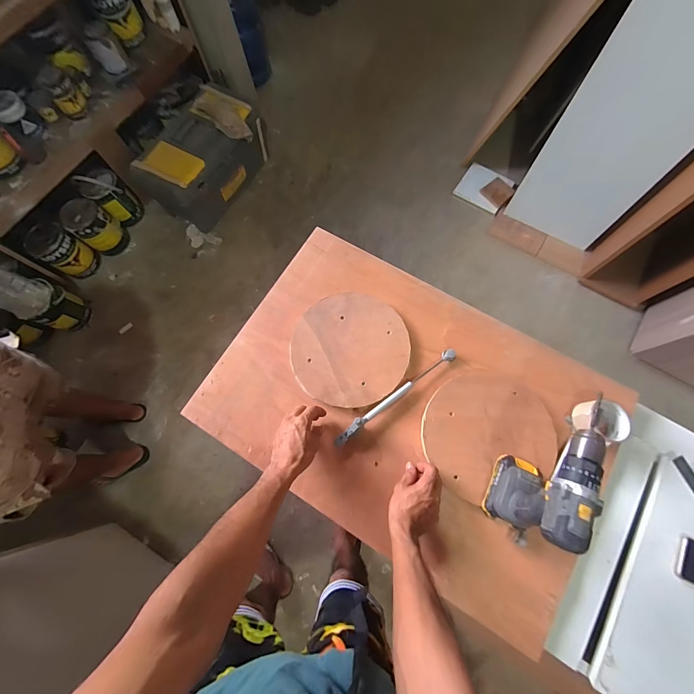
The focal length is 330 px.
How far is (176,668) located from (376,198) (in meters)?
1.615

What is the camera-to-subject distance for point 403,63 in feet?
6.311

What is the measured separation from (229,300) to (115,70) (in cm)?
94.3

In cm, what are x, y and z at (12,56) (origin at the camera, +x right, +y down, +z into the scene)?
(-106.1, -91.9, 104.5)

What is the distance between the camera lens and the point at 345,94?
1.704 m

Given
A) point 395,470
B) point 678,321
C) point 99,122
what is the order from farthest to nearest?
point 99,122, point 678,321, point 395,470

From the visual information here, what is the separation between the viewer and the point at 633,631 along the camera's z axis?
1.884 ft

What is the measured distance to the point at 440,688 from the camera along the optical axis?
33.5 cm

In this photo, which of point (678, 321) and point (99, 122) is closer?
point (678, 321)

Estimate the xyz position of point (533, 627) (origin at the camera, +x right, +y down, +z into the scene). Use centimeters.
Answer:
(32.6, 49.2, 56.6)

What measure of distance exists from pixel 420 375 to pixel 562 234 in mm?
1136

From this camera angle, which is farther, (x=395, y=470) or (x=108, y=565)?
(x=108, y=565)

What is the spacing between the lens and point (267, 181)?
1.551m

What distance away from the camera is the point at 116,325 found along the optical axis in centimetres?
138.1

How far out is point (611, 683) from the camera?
0.554 m

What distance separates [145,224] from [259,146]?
63.3cm

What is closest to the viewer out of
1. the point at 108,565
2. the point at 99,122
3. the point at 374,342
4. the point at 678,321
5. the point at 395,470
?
the point at 395,470

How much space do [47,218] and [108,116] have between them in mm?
453

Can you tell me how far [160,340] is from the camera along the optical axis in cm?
137.0

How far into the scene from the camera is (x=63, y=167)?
4.018ft

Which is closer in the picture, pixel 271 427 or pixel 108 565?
pixel 271 427

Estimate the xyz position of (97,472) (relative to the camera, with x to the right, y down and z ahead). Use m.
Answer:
(-0.892, 0.448, 1.171)

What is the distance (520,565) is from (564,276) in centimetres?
122.2
